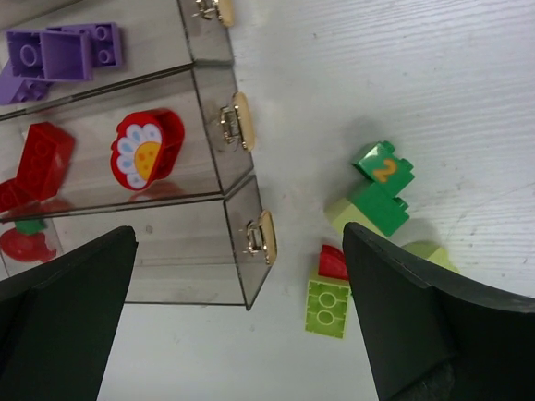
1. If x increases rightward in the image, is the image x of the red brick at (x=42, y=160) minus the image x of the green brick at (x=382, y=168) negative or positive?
negative
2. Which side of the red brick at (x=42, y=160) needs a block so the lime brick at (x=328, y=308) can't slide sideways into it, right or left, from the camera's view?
right
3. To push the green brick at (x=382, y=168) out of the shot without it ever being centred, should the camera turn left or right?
left
